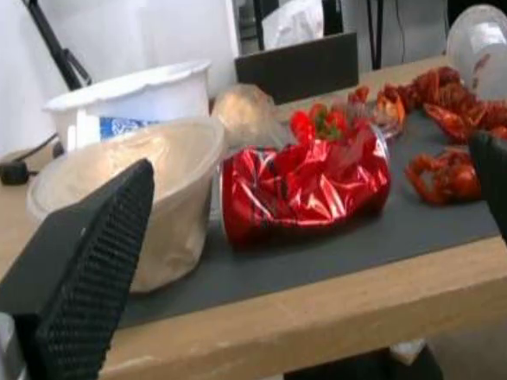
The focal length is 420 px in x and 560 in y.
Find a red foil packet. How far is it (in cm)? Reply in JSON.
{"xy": [294, 192], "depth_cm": 32.2}
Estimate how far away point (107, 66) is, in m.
0.842
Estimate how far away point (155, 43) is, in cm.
81.9
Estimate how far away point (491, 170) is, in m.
0.116
